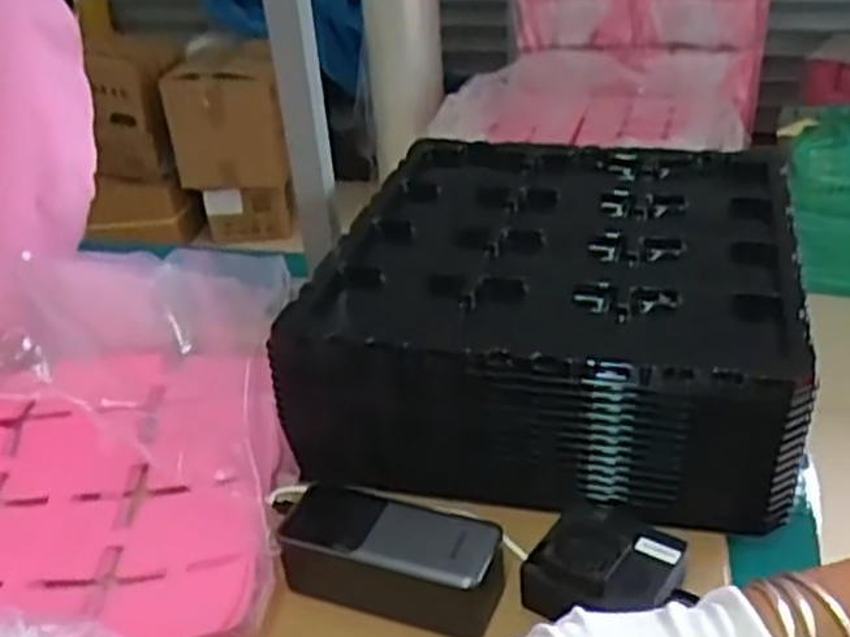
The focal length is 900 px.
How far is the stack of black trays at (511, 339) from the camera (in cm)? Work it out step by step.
Endpoints: (270, 343), (814, 346)
Actual size ≈ 43.1 cm
Size in the image = √((814 - 270)² + (346 - 343)²) = 544 px
Distance = focal length · actual size / size in the image = 900 · 43.1 / 544 = 71.3 cm
